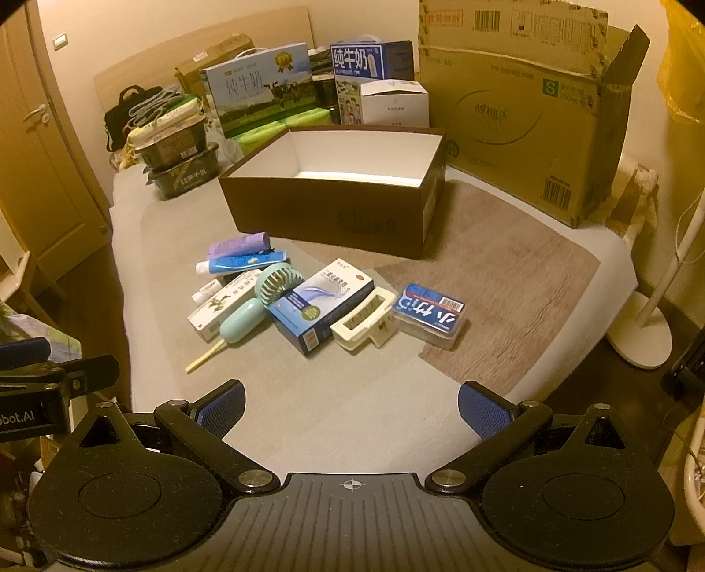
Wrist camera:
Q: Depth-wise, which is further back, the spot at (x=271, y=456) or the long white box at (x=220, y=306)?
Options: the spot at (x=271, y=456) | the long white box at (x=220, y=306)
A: the long white box at (x=220, y=306)
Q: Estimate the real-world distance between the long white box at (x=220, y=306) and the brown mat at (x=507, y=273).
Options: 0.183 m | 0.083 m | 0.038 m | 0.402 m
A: 0.402 m
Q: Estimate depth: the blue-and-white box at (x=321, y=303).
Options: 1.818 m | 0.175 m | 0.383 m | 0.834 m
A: 0.383 m
